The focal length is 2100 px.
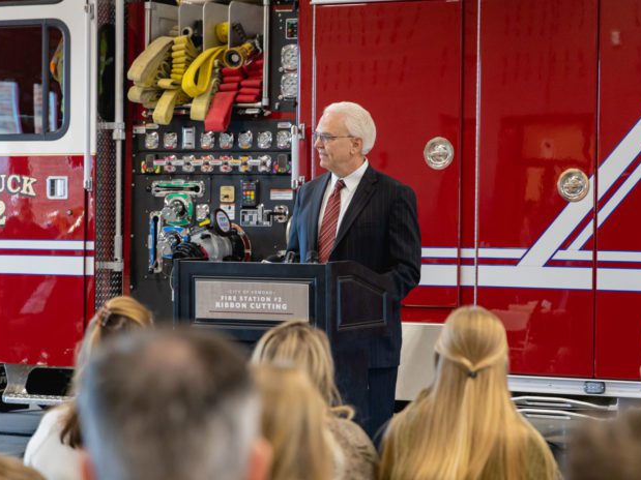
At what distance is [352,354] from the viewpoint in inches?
329

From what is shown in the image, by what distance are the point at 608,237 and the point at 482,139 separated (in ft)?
3.10

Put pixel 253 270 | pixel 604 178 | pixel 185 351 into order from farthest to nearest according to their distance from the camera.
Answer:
pixel 604 178, pixel 253 270, pixel 185 351

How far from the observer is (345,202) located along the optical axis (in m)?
9.71

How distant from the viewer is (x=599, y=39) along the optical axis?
1120 centimetres

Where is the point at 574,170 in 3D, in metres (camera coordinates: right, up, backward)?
(1.36, 0.37, -11.25)

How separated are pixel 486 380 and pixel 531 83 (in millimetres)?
5935

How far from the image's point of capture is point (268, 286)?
8.13 m

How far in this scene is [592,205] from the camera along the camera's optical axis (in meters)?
11.2

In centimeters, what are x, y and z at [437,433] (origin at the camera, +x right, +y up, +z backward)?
(32, -52, -566)

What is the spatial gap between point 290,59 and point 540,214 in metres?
2.06

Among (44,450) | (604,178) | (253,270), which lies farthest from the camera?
(604,178)

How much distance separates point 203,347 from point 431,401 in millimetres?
3331

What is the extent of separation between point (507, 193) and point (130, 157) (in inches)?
113

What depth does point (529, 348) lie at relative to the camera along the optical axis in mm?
11431

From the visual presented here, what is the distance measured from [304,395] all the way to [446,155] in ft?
27.6

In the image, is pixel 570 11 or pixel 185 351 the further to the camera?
pixel 570 11

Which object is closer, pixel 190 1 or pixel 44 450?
pixel 44 450

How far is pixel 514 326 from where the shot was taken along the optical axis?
11.5m

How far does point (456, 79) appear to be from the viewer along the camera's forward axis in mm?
11704

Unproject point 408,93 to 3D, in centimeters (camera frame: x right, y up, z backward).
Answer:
(50, 83, -1186)

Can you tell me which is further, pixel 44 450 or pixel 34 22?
pixel 34 22

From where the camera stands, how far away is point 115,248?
1312 centimetres
